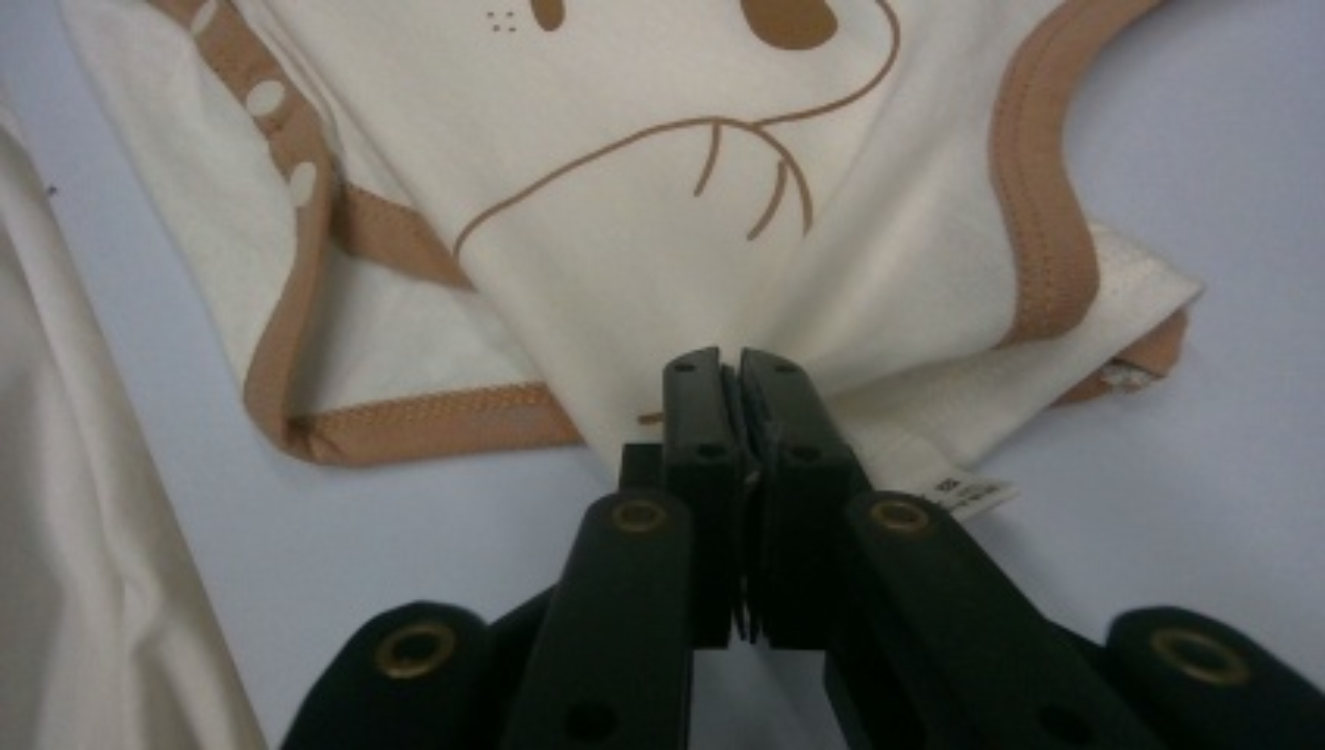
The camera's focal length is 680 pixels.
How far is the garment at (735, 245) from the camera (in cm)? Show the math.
True size ≈ 17.4 cm
Endpoints: (182, 245), (1135, 245)
Apparent size = 1135 - 182 = 953 px
Distance from the camera = focal length * true size / apparent size = 680 * 17.4 / 953 = 12.4 cm
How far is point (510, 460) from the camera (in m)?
0.113
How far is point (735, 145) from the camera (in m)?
0.129
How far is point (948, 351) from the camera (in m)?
0.089
